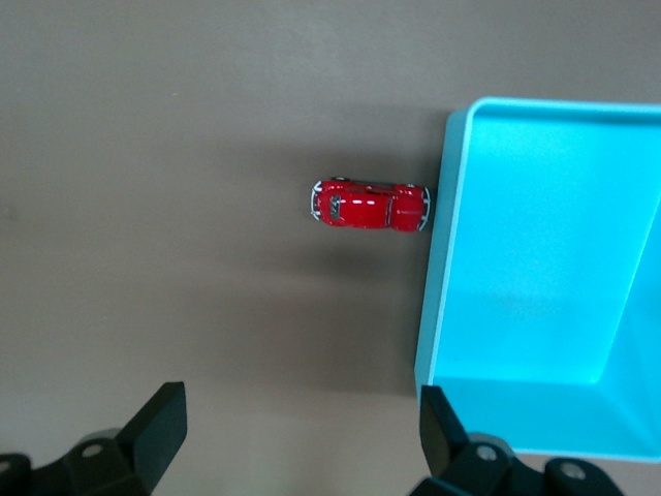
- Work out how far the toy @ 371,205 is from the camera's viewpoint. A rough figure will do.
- 37 cm
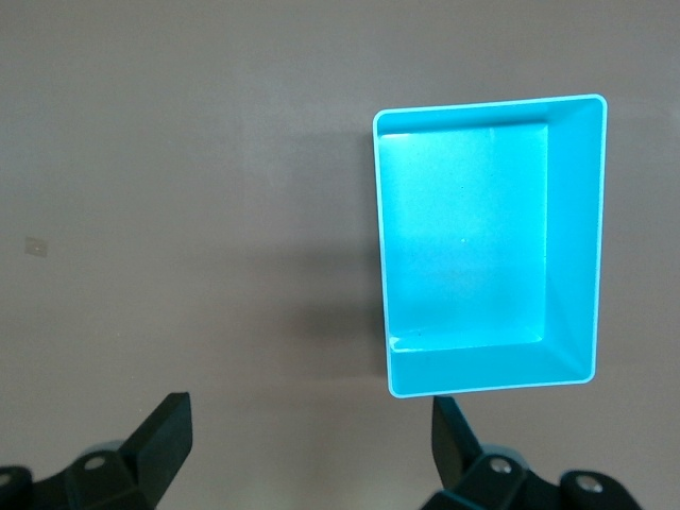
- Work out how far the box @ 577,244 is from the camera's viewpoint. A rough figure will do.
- 48 cm
